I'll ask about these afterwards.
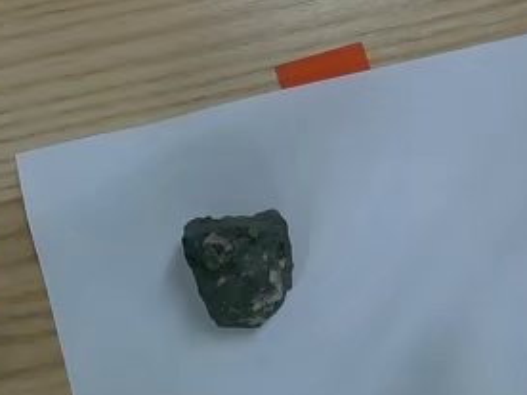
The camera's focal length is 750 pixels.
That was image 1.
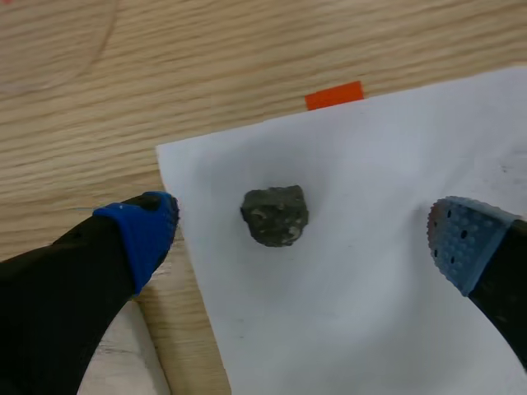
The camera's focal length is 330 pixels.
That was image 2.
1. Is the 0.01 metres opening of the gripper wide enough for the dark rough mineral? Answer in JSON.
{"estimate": false}
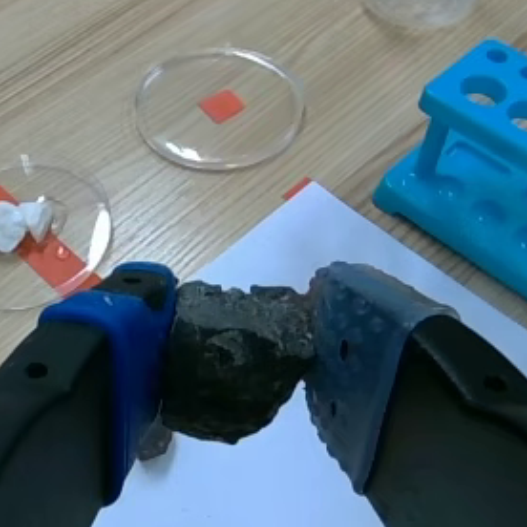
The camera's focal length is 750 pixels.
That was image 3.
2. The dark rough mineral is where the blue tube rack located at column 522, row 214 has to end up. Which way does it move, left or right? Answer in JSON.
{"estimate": "left"}
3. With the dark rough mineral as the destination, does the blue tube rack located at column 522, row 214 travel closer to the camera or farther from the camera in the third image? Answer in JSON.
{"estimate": "closer"}
